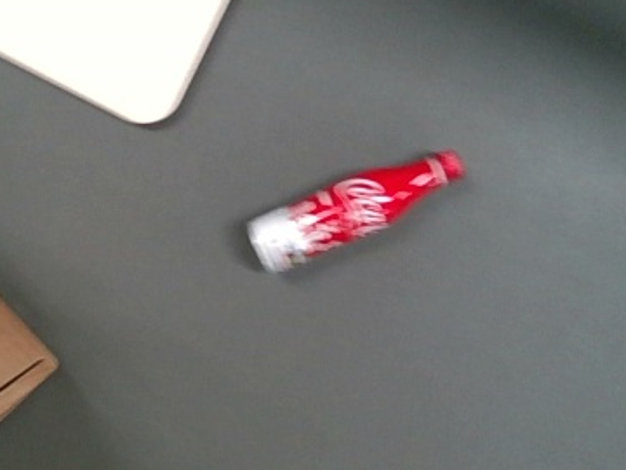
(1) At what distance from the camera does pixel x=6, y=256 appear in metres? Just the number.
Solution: 0.622
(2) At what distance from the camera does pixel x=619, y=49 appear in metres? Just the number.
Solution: 0.629
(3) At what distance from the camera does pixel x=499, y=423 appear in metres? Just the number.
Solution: 0.662
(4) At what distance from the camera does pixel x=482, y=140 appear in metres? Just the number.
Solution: 0.632
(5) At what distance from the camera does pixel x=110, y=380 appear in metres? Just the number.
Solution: 0.641
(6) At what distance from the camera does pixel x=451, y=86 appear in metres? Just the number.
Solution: 0.625
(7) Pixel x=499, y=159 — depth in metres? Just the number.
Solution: 0.634
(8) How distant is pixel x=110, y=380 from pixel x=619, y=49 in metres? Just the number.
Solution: 0.558
